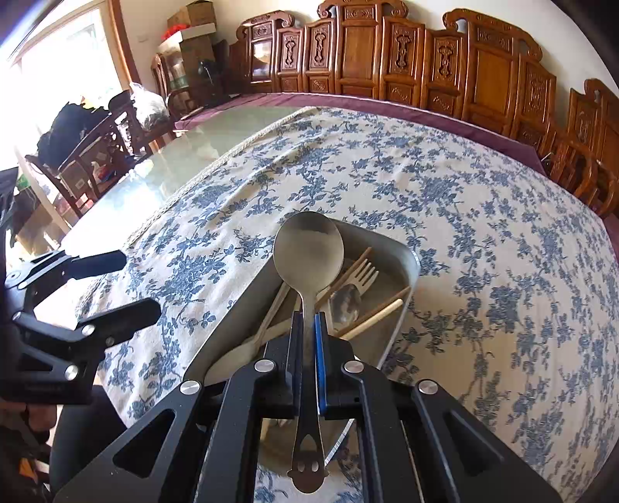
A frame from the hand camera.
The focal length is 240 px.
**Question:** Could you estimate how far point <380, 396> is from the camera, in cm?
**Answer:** 6.3 cm

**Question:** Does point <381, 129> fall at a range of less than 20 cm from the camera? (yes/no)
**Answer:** No

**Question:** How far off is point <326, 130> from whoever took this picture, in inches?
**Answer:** 19.4 in

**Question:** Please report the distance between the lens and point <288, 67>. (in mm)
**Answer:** 1138 mm

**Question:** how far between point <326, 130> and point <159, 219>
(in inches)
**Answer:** 15.9 in

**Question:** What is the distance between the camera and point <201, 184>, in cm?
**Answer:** 40.6 cm

